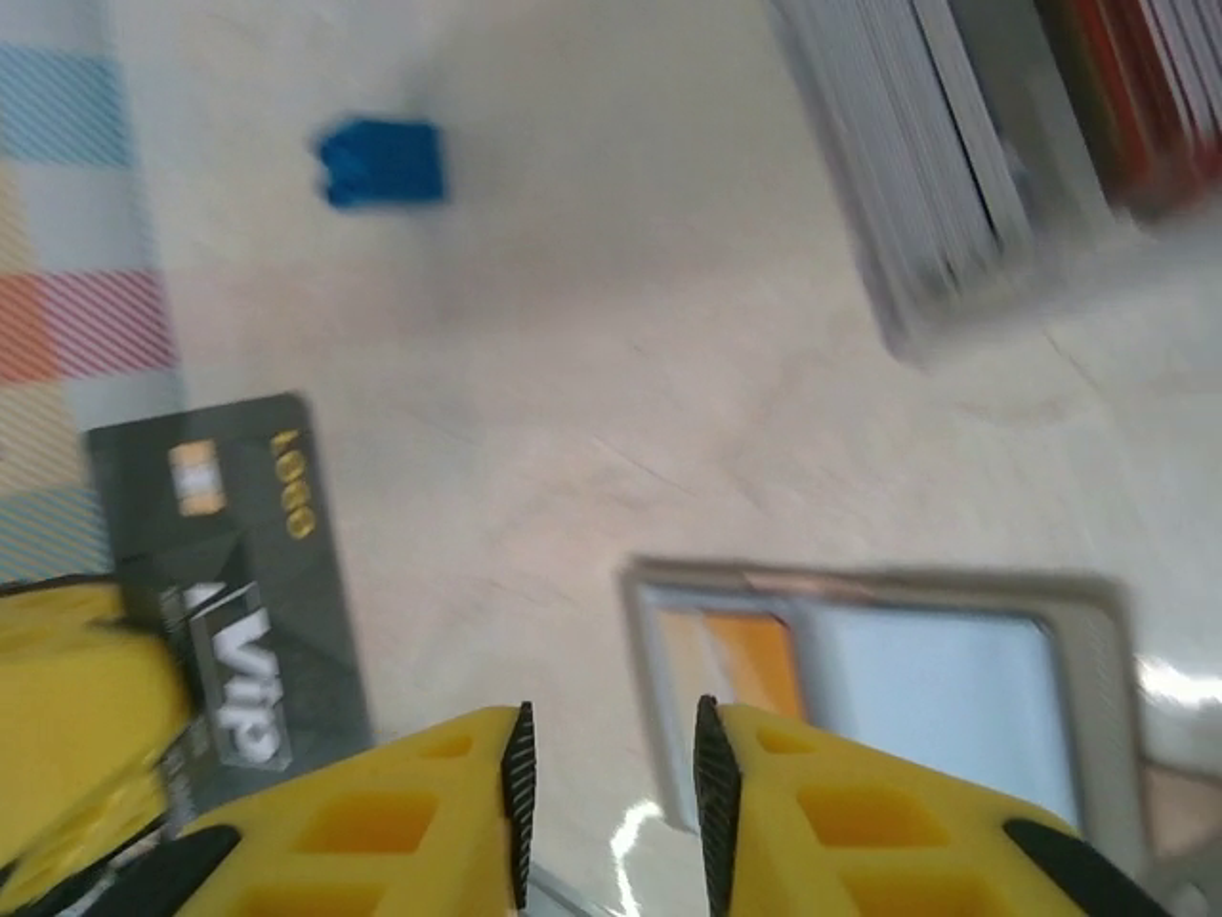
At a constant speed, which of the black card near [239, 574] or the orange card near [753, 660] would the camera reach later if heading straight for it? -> the orange card
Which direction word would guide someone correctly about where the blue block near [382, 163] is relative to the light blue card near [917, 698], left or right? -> left
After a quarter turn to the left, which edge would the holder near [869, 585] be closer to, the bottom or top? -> top
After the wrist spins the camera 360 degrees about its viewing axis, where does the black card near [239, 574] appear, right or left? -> left
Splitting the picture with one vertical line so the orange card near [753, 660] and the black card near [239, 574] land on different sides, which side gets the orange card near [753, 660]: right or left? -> right
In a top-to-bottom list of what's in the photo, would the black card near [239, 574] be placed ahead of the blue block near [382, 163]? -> no
